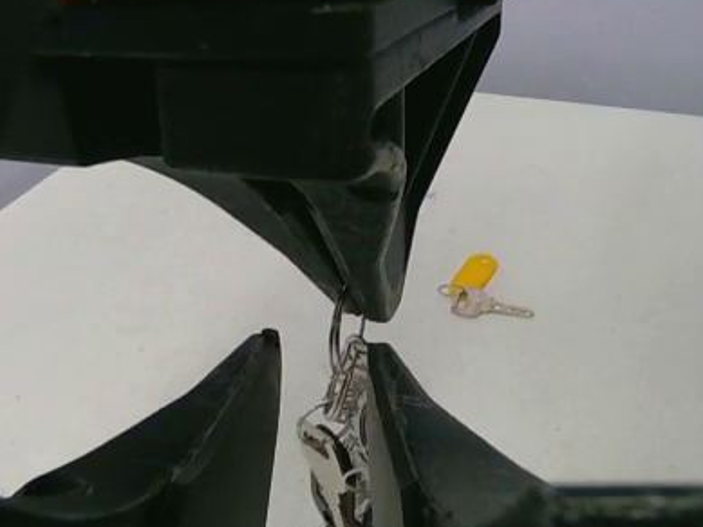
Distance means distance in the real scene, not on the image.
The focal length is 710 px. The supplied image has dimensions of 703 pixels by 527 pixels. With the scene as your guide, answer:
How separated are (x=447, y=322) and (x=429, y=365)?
1.54 inches

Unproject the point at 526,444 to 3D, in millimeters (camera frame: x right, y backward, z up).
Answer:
(96, -389, -100)

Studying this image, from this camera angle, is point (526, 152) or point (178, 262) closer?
point (178, 262)

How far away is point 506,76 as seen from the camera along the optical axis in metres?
0.74

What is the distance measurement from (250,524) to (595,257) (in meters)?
0.44

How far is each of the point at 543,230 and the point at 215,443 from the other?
47.3cm

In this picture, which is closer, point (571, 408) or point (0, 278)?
point (571, 408)

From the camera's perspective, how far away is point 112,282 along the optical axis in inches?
21.90

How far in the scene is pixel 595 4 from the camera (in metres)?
0.66

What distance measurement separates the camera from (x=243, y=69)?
69mm

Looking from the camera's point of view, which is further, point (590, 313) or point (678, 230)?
point (678, 230)

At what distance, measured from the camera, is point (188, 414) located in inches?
3.92

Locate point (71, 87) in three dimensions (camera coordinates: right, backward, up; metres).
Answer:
(-0.031, -0.079, 0.020)

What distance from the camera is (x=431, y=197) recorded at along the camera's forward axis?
587 mm

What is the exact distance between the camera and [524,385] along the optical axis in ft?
1.38

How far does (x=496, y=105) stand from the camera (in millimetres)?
693

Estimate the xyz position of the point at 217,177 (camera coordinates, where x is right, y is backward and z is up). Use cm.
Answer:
(-2.2, -11.9, 1.4)

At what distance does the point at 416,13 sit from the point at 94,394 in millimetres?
438

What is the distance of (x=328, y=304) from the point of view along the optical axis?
1.648 feet

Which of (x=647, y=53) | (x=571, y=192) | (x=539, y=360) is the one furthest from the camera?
(x=647, y=53)

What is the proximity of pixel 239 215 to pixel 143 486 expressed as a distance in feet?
0.23

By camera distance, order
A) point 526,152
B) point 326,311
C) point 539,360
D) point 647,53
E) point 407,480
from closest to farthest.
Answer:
1. point 407,480
2. point 539,360
3. point 326,311
4. point 526,152
5. point 647,53

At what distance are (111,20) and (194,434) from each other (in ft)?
0.17
